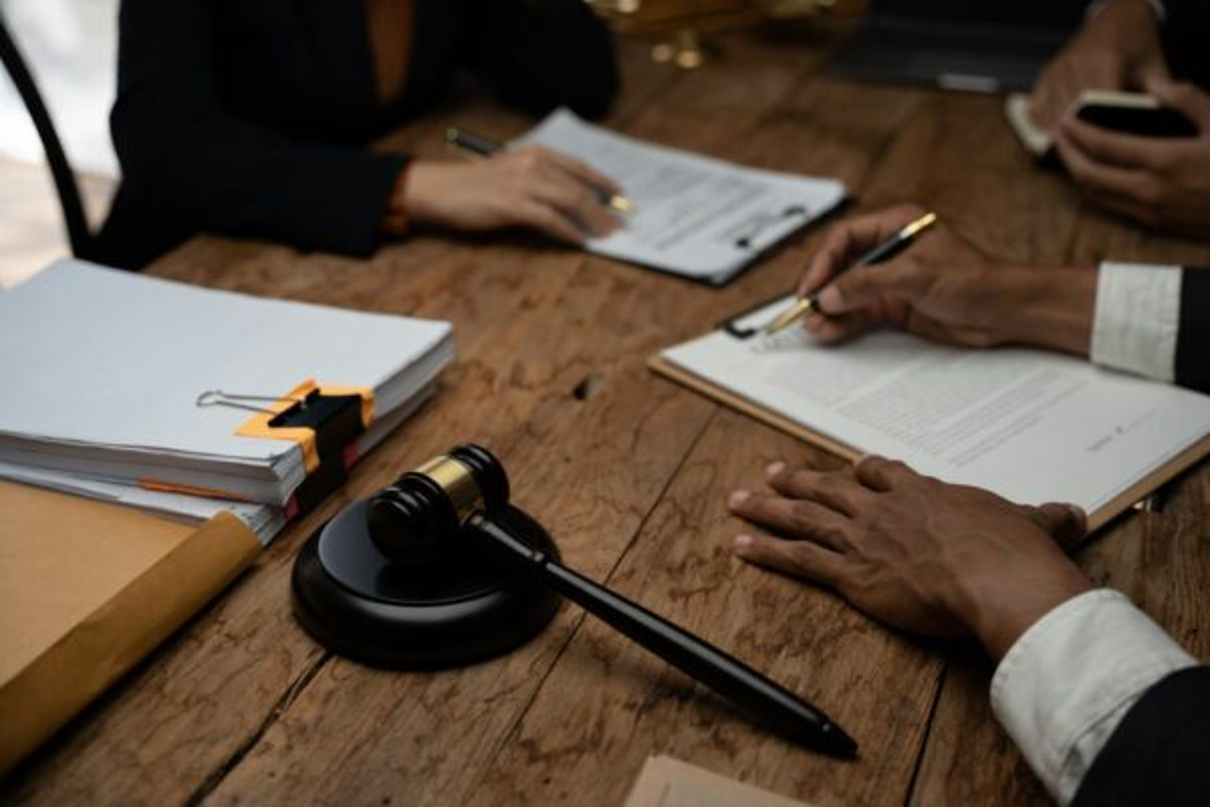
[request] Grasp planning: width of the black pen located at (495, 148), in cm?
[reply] Around 1.1 cm.
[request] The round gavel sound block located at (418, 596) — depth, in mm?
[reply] Around 699 mm.
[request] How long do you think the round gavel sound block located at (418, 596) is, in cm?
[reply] Around 10.8 cm.
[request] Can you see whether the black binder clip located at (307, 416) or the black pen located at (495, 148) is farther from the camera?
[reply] The black pen.
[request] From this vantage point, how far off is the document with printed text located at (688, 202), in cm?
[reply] Around 106.0 cm.
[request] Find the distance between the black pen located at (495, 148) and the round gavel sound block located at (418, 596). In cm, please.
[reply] Around 48.1 cm.
